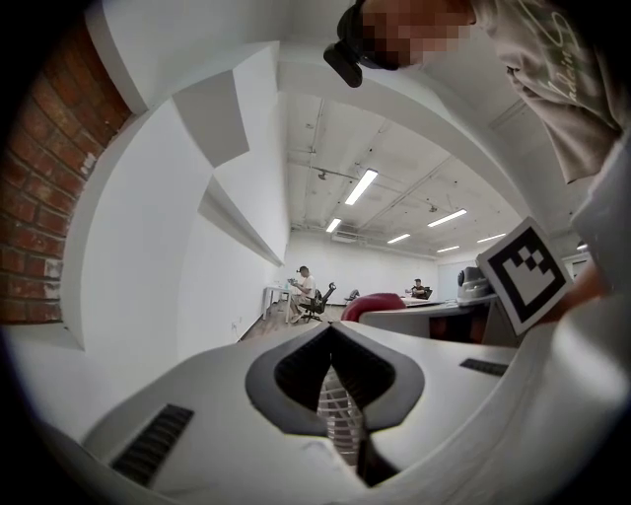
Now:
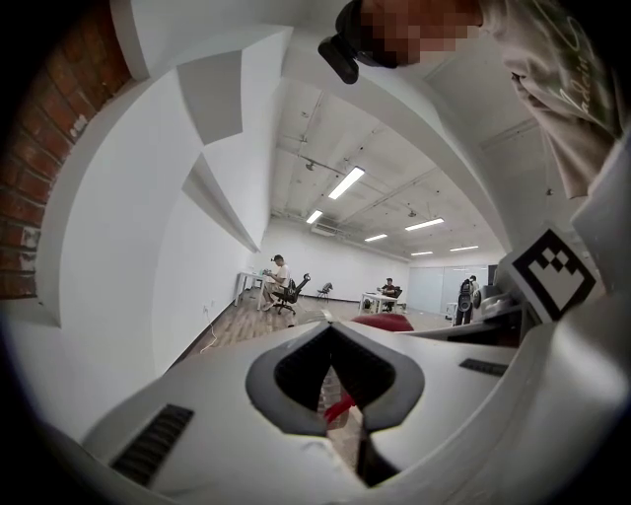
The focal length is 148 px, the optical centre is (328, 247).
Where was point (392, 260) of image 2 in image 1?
[419, 260]
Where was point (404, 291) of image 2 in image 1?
[434, 291]
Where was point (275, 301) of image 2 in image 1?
[303, 312]
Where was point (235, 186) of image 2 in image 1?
[251, 205]
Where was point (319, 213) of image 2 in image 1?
[338, 221]
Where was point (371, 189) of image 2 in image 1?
[387, 190]
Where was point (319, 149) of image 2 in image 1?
[329, 157]
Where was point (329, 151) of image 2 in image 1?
[339, 158]
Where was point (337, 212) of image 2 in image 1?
[356, 218]
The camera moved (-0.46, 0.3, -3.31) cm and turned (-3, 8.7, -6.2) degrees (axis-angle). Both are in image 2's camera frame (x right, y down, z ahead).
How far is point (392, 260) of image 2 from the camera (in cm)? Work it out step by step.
In image 1: (419, 260)
Lens distortion: too large to triangulate
Depth by eye ≈ 588.8 cm
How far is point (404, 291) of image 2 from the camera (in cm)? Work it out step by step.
In image 1: (434, 291)
Lens distortion: too large to triangulate
Depth by eye ≈ 559.4 cm
